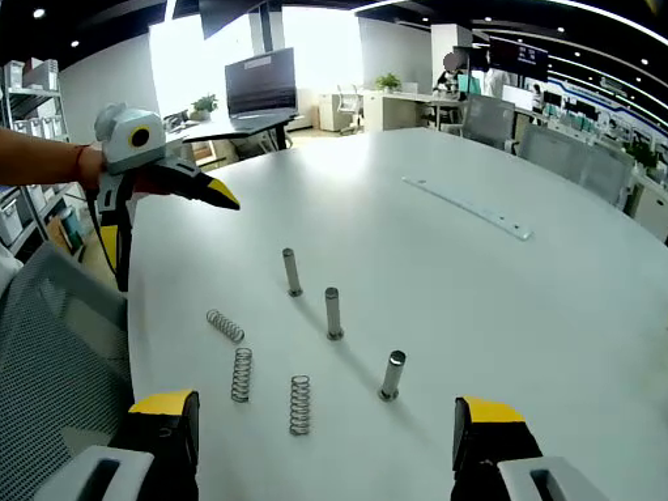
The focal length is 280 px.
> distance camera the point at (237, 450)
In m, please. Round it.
0.16 metres
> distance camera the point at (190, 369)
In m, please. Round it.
0.23 metres
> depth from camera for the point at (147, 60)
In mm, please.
2452 millimetres
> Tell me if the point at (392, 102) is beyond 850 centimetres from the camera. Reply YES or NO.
NO
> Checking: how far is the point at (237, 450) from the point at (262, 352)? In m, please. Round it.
0.10 metres
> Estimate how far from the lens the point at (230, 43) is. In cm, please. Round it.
300 centimetres
